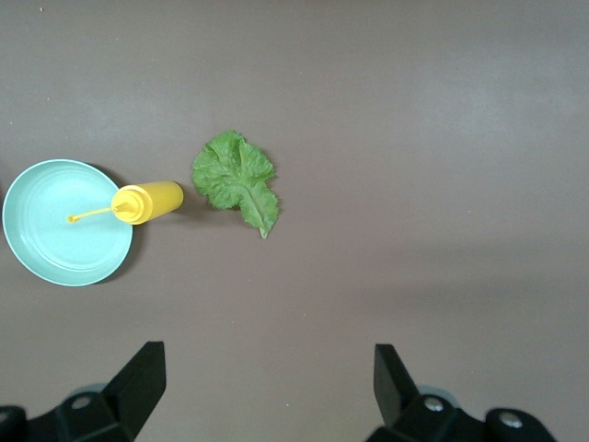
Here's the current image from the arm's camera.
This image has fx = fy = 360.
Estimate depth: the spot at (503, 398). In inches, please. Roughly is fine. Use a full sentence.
The spot at (503, 398) lies at roughly 24 in from the camera.
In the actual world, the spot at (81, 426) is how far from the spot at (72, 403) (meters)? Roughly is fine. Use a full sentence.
Going straight from the spot at (81, 426) to the spot at (72, 403) covers 0.01 m.
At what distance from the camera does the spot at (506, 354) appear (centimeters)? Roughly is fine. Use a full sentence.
From the viewpoint of this photo, the spot at (506, 354) is 60 cm away.
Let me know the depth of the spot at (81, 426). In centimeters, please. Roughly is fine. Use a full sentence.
The z-distance from the camera to the spot at (81, 426) is 9 cm.
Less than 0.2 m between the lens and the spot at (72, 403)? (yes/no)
yes
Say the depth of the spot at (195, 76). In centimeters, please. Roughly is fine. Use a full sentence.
The distance between the lens and the spot at (195, 76) is 53 cm.
